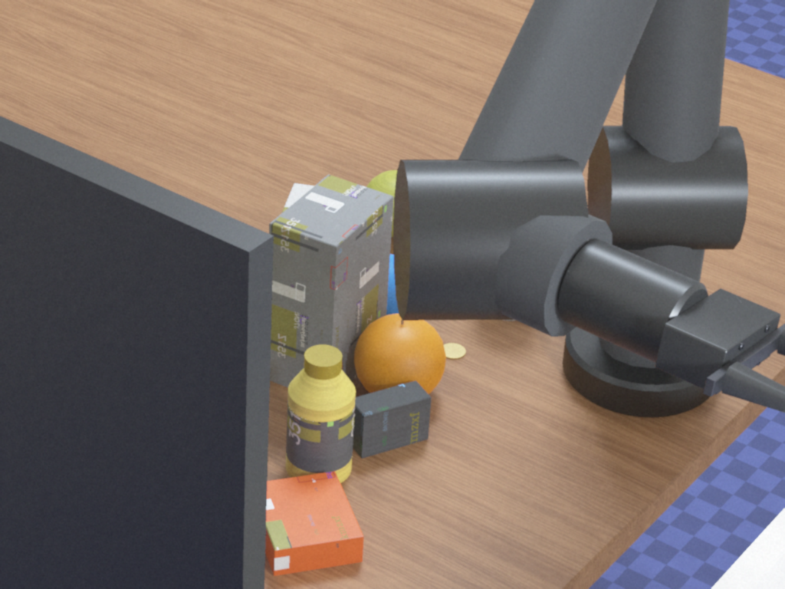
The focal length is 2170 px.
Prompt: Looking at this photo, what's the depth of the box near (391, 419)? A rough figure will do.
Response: Depth: 1.8 meters.

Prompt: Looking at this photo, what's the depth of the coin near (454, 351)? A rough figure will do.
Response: Depth: 1.9 meters.

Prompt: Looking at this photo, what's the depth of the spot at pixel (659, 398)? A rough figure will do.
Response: Depth: 1.9 meters.

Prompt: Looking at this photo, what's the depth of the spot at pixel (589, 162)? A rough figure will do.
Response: Depth: 1.8 meters.

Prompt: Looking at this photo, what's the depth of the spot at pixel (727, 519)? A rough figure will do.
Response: Depth: 3.0 meters.

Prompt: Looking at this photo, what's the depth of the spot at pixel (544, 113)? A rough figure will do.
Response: Depth: 1.4 meters.

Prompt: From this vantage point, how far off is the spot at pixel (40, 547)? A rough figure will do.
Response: About 1.3 meters.

